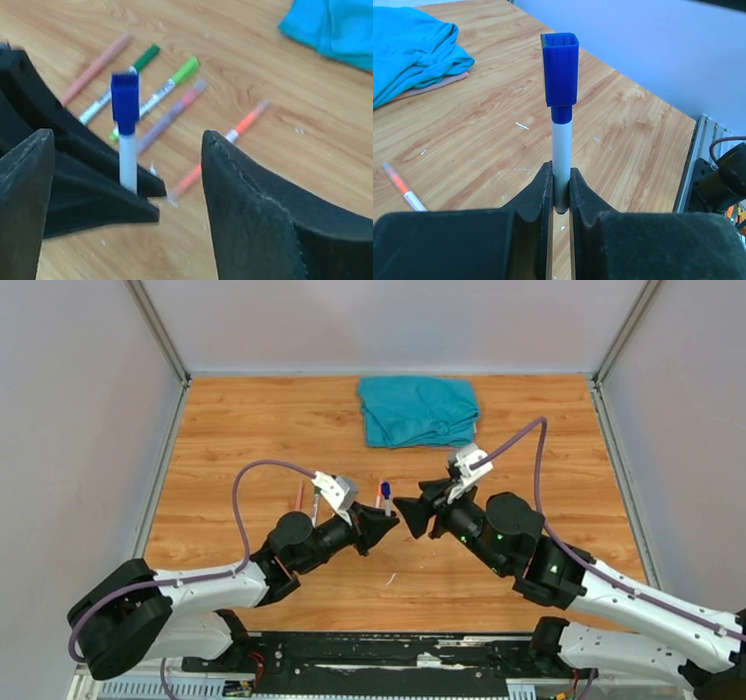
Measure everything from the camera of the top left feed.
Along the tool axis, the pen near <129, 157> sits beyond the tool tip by 34 mm.
